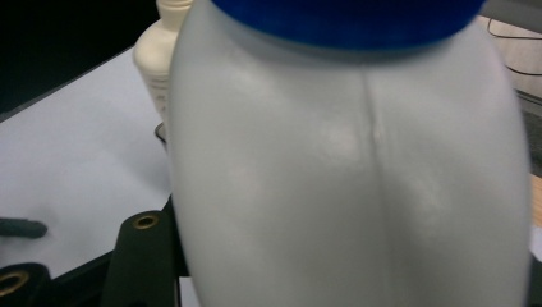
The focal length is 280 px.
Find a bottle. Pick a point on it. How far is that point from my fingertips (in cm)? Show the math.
Where the fingertips would meet: at (292, 169), depth ~ 11.2 cm
Bottle: at (155, 45), depth ~ 20.9 cm
Ahead = object depth - fingertip depth = 20.9 - 11.2 = 9.7 cm
Right of the fingertips ~ -9.6 cm
Down from the fingertips ~ -8.8 cm
Distance = sqrt(ahead**2 + right**2 + down**2) = sqrt(9.7**2 + (-9.6)**2 + (-8.8)**2) = 16.2 cm
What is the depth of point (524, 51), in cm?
152.0
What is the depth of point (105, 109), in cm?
42.1
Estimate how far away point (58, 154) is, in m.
0.37
